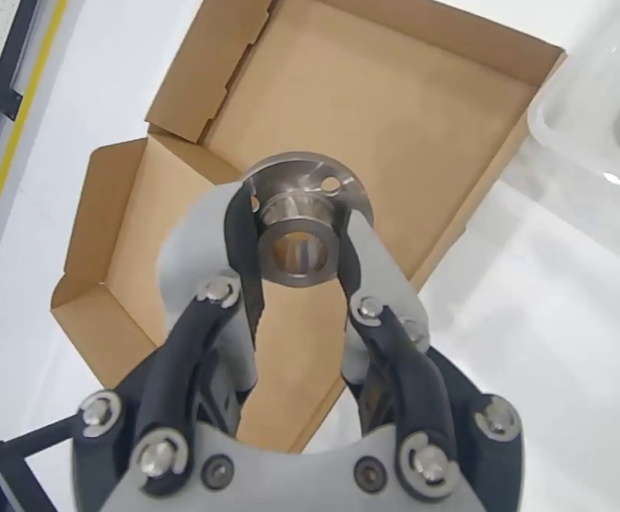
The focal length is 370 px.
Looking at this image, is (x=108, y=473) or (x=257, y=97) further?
(x=257, y=97)

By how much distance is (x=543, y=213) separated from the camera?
289mm

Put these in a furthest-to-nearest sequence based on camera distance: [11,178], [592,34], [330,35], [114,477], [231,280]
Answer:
[11,178], [330,35], [592,34], [231,280], [114,477]

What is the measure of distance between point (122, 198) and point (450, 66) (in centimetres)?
35.2

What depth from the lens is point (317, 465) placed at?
6.6 cm

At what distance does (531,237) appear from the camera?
29.3cm

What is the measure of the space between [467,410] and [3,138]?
190.2 centimetres

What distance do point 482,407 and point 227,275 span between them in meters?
0.067

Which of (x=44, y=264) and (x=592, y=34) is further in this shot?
(x=44, y=264)

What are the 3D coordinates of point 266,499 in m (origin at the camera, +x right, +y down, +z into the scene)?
(-0.007, 0.039, 0.061)

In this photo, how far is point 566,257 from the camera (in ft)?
0.937

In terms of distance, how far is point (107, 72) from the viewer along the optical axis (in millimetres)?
1132

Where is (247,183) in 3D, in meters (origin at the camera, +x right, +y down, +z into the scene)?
(-0.023, -0.027, 0.132)

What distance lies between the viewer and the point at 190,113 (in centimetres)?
37.8

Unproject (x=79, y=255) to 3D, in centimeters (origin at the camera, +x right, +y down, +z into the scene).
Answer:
(-25.7, 0.1, 38.4)

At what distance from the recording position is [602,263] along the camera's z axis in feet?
0.909

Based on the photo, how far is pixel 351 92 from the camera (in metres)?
0.342

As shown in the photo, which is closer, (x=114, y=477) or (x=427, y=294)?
(x=114, y=477)

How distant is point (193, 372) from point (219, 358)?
1.3cm

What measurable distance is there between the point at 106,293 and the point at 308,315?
26.1 centimetres

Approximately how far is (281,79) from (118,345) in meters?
0.334

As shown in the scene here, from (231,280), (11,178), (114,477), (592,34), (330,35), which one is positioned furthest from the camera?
(11,178)

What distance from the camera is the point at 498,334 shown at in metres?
0.306
